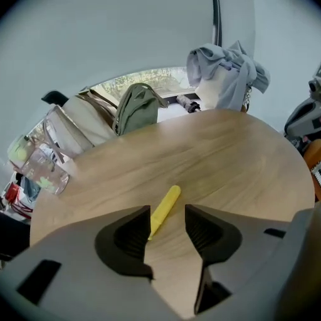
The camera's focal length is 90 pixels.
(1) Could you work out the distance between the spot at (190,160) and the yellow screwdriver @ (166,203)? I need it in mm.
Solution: 106 mm
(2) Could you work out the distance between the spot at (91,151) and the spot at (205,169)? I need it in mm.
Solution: 342 mm
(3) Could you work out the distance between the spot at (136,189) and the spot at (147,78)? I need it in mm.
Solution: 818 mm
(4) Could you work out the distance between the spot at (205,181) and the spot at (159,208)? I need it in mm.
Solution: 96 mm
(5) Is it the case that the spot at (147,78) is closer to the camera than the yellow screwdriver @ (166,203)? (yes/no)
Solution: No
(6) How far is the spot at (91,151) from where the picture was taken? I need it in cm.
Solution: 28.1 cm
